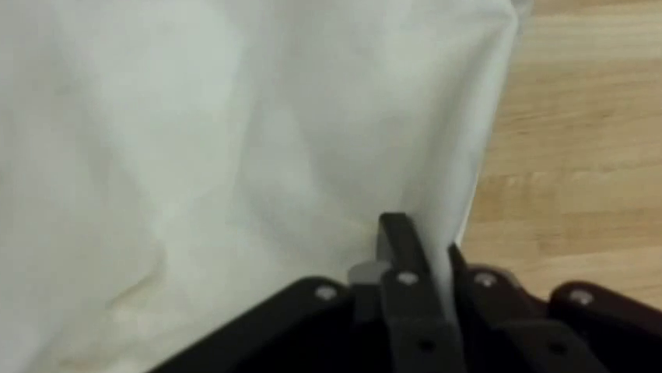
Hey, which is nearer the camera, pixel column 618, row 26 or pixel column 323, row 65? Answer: It's pixel column 323, row 65.
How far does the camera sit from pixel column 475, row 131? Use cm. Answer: I'd say 17.9 cm.
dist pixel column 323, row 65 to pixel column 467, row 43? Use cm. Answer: Straight line: 5.0 cm.
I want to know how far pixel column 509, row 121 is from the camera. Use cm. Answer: Estimated at 28.6 cm.
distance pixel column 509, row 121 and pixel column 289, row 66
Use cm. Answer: About 12.7 cm, straight-line.
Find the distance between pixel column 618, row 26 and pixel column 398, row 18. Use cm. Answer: About 13.4 cm.
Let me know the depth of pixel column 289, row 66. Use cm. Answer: 21.2 cm from the camera.
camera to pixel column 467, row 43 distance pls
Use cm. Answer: It's about 19.1 cm away.
